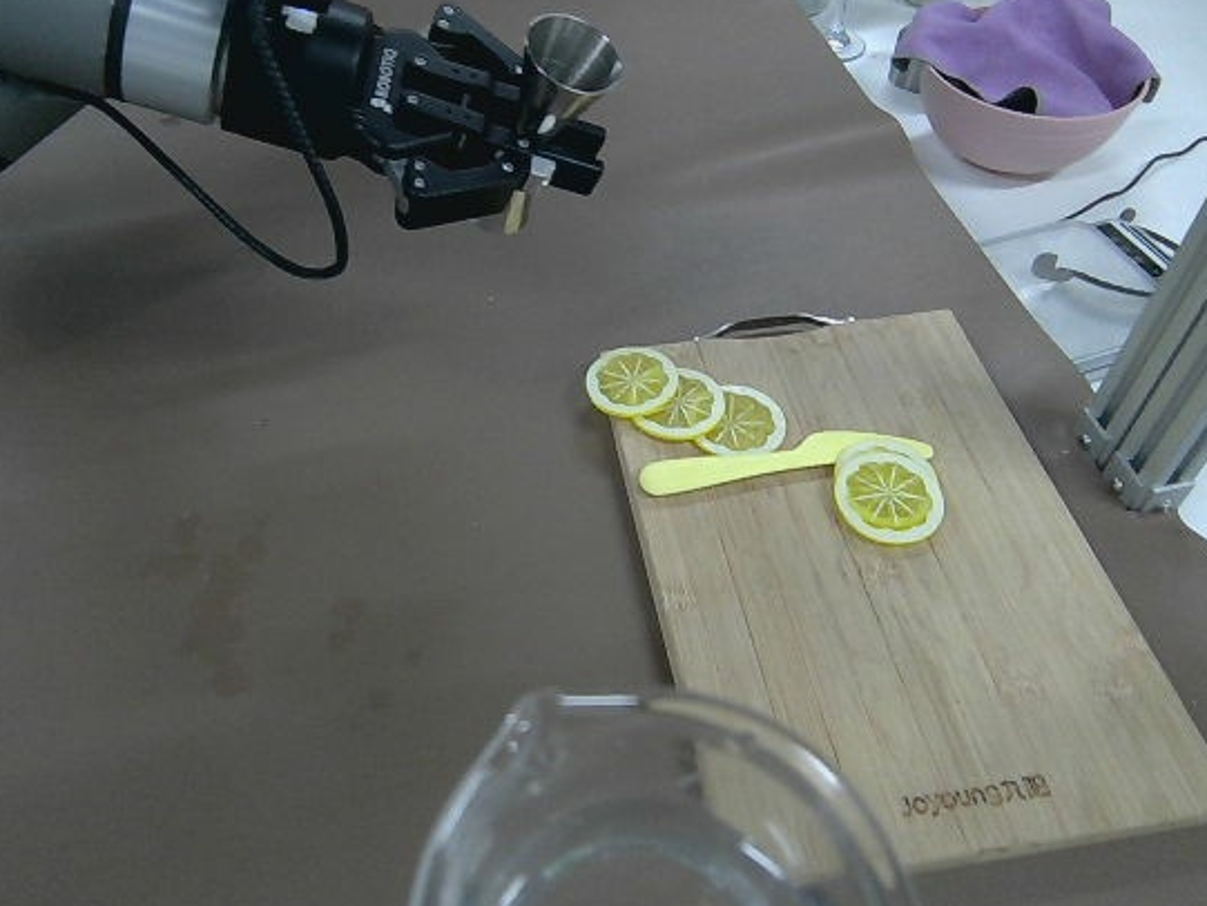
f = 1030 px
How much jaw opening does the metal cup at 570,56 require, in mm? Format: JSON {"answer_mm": 46}
